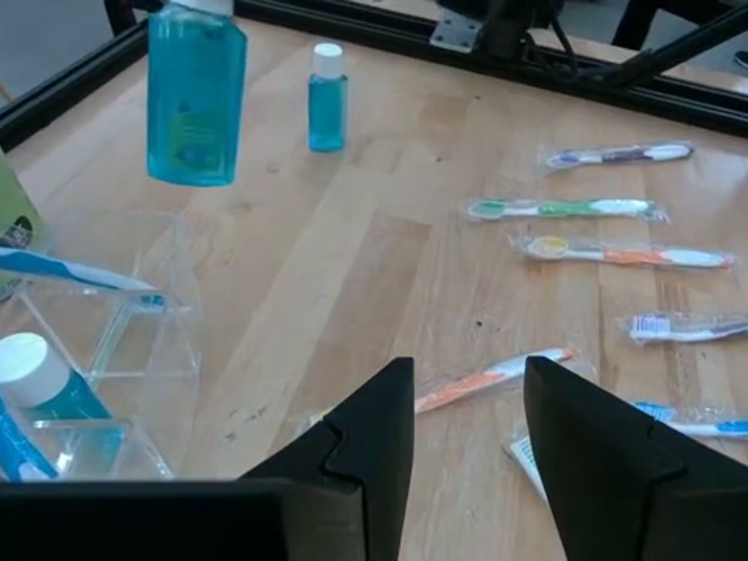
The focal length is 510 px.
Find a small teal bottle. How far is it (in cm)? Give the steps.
Location: (195, 36)
Opposite edges: (148, 92), (241, 93)
Apparent span = sqrt((241 - 148)**2 + (93 - 92)**2) = 93 px
Physical span ~ 3.5 cm
Distance from the camera = focal length * physical span / apparent span = 510 * 3.5 / 93 = 19.2 cm
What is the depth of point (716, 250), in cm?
44.1
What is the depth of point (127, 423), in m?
0.274
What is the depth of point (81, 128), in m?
0.438
